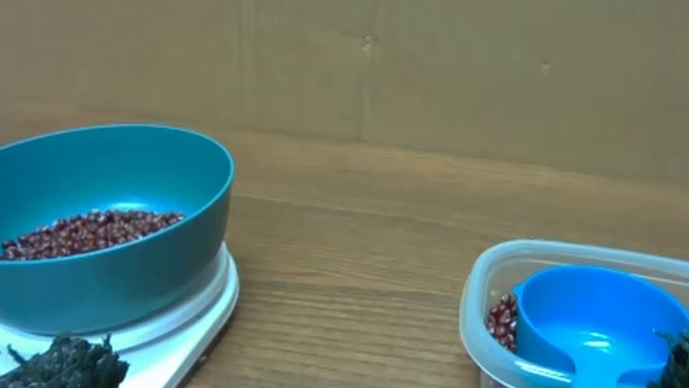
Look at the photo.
Query: whats closer to the camera the spot at <681, 62> or the spot at <315, 376>
A: the spot at <681, 62>
B: the spot at <315, 376>
Result: B
Query: whats closer to the camera the spot at <94, 118> or the spot at <87, 271>
A: the spot at <87, 271>
B: the spot at <94, 118>
Result: A
Query: whats closer to the camera the spot at <227, 331> or the spot at <316, 268>
A: the spot at <227, 331>
B: the spot at <316, 268>
Result: A
Query: Tell me how far into the scene the spot at <151, 166> sits, measured from the camera.
A: 70.4 cm
B: 41.6 cm
C: 24.6 cm
Result: B
Query: Distance of the spot at <227, 331> relative to the spot at <87, 271>?
A: 12.1 cm
B: 35.5 cm
C: 20.7 cm
D: 60.7 cm
Result: A
